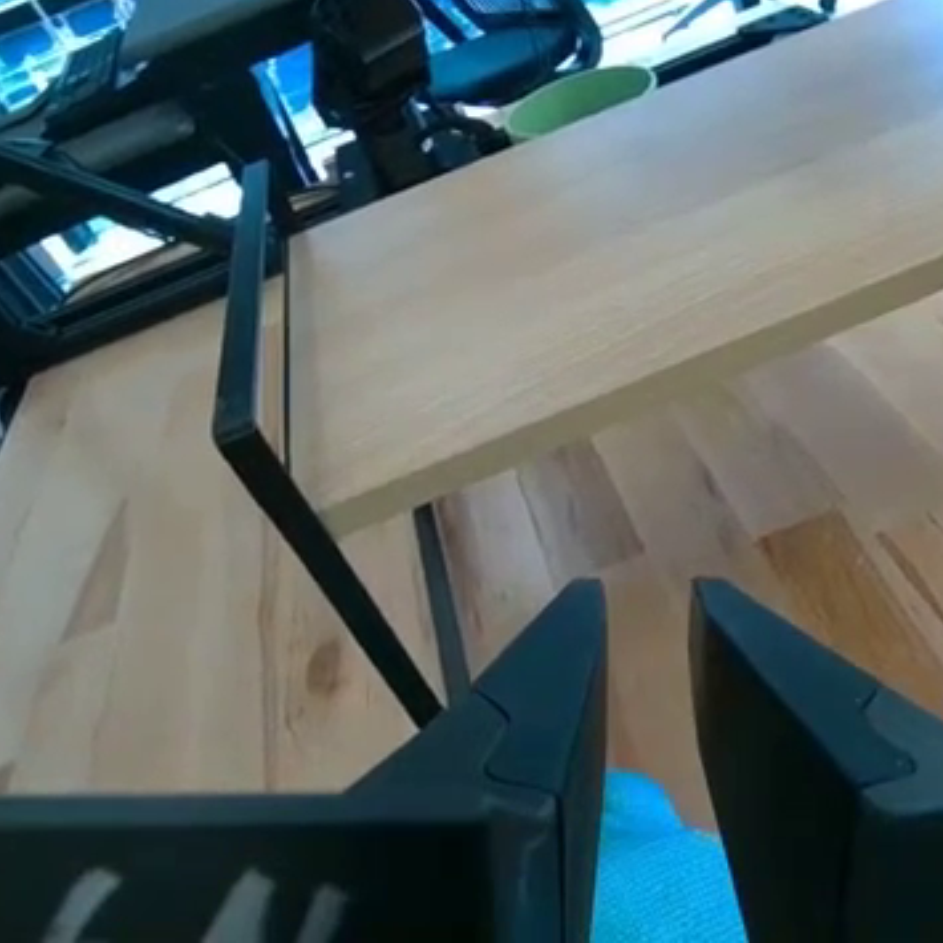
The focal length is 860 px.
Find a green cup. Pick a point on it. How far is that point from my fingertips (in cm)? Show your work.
Where the fingertips would meet: pixel (658, 613), depth: about 10.9 cm
Green cup: pixel (577, 96), depth: about 52.3 cm
Forward = object depth - fingertip depth = 52.3 - 10.9 = 41.4 cm
Right of the fingertips: about -0.9 cm
Down from the fingertips: about -24.4 cm
Straight-line distance = sqrt(forward^2 + right^2 + down^2) = sqrt(41.4^2 + (-0.9)^2 + (-24.4)^2) = 48.1 cm
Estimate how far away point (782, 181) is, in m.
0.289
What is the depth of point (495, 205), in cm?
34.3
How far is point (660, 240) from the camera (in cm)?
28.3
